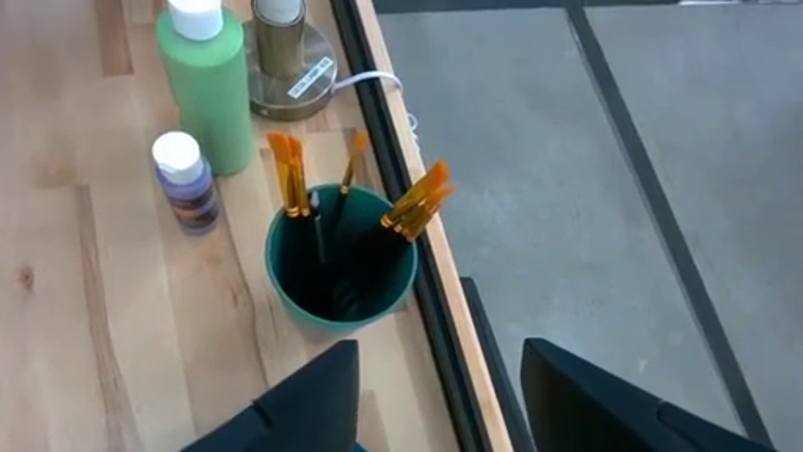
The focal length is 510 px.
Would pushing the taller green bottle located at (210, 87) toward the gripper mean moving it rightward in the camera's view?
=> yes
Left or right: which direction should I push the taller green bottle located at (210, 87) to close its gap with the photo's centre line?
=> right
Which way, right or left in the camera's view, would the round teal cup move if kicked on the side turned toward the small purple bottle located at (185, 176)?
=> right
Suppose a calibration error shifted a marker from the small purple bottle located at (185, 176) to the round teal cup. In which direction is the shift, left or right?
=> right
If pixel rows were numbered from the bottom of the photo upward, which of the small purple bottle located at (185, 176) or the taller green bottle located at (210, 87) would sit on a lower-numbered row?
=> the small purple bottle
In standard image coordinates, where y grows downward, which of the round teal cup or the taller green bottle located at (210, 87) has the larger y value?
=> the round teal cup
